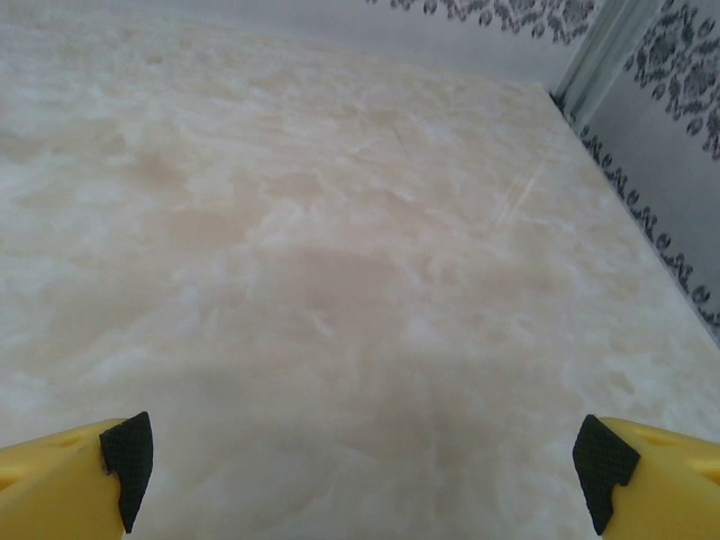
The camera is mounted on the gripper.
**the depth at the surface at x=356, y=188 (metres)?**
0.291

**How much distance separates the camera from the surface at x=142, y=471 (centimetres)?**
9.1

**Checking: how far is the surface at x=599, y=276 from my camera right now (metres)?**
0.283

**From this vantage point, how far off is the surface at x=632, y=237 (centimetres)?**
32.0

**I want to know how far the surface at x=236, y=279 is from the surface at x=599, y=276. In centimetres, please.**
22.4

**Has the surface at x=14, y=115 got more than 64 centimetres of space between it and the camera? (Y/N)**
N

